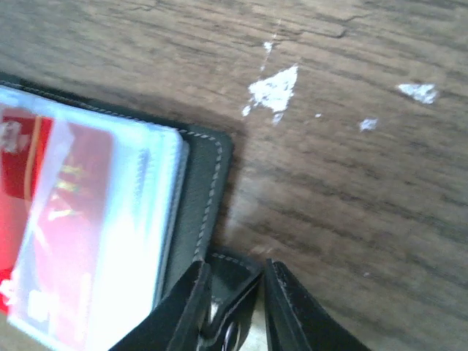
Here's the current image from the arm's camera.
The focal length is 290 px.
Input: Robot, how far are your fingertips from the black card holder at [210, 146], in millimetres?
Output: 45 millimetres, roughly.
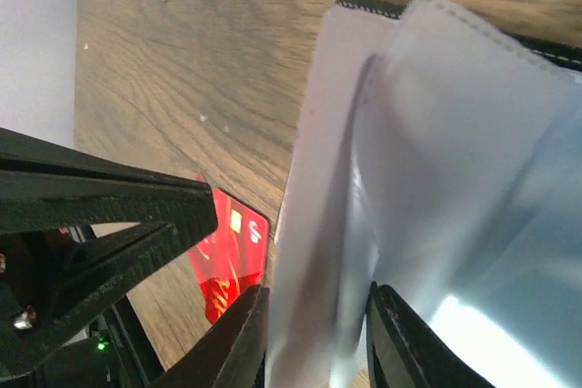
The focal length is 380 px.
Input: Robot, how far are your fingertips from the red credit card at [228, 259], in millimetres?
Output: 131 millimetres, roughly.
